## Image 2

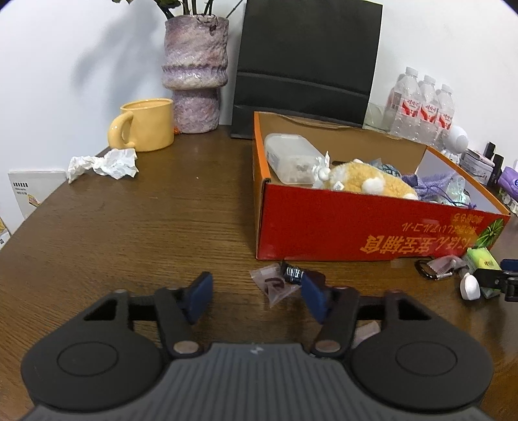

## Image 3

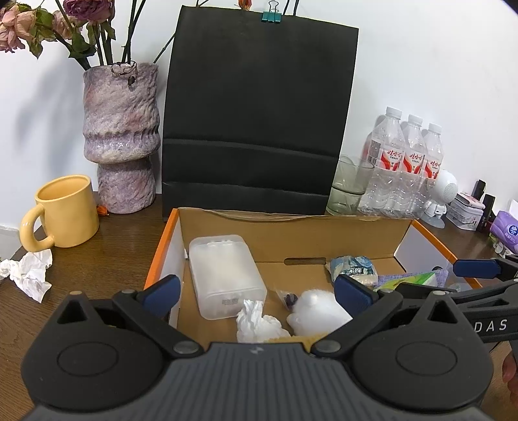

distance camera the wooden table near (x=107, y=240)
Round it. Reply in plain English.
From the viewpoint of this photo, the wooden table near (x=107, y=240) is 0.30 meters away.

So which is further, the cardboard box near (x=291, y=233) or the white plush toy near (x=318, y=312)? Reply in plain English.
Out of the cardboard box near (x=291, y=233) and the white plush toy near (x=318, y=312), the one further from the camera is the cardboard box.

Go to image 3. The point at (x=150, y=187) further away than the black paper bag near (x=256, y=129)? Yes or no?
Yes

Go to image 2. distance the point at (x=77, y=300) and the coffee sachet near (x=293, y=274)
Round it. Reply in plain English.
A string stretched from the point at (x=77, y=300) to the coffee sachet near (x=293, y=274) would measure 0.17 meters.

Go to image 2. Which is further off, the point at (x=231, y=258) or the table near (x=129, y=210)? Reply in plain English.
Comparing the point at (x=231, y=258) with the table near (x=129, y=210), the object at greater depth is the table near (x=129, y=210).

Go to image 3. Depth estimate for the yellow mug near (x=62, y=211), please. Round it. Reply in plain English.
The camera sees the yellow mug near (x=62, y=211) at a depth of 0.24 meters.

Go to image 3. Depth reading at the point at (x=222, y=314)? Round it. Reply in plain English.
The photo places the point at (x=222, y=314) at a depth of 0.22 meters.

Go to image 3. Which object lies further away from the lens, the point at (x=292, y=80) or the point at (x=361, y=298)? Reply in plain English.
Of the two, the point at (x=292, y=80) and the point at (x=361, y=298), the farther is the point at (x=292, y=80).

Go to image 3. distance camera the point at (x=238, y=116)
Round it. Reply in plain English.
The camera is separated from the point at (x=238, y=116) by 0.31 meters.

